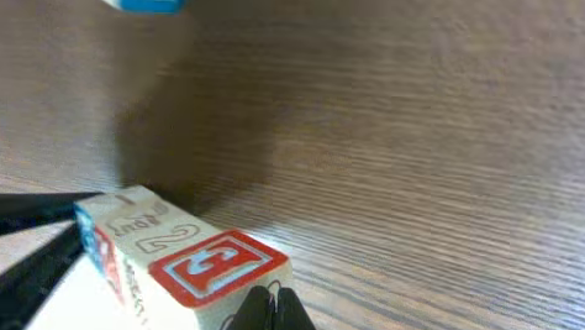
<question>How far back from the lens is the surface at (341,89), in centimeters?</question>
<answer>Roughly 13.5 centimeters from the viewpoint.</answer>
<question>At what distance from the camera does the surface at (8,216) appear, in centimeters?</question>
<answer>Approximately 15.2 centimeters.</answer>
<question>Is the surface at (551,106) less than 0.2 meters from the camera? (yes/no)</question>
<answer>yes</answer>
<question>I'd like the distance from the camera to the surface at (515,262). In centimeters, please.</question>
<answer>I'd say 12.6 centimeters.</answer>
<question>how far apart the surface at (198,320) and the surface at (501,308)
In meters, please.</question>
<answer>About 0.098 meters, straight-line.</answer>
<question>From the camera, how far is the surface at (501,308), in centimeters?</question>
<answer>Roughly 13.2 centimeters.</answer>
